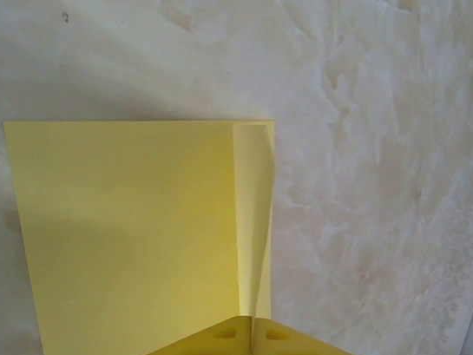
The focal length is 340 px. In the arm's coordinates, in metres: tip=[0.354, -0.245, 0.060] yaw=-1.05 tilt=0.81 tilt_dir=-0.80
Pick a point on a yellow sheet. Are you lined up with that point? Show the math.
Yellow sheet: pixel (145, 216)
Going straight down, the gripper lands at: (173, 287)
Offset right in the image ≈ -0.007 m
Offset up in the image ≈ 0.027 m
Image right, in the arm's axes = (cos(yaw), sin(yaw)) = (cos(-1.05), sin(-1.05)) = (0.498, -0.867)
Image up, in the arm's axes = (-sin(yaw), cos(yaw)) = (0.867, 0.498)
Move = offset right · image right + offset up · image up = -0.007 · (0.498, -0.867) + 0.027 · (0.867, 0.498) = (0.020, 0.020) m
Target = tip + move = (0.354, -0.245) + (0.020, 0.020) = (0.374, -0.225) m
Length of the move = √(0.020² + 0.020²) = 0.028 m
Lined up (within 0.02 m)? 0.028 ≥ 0.02, so no
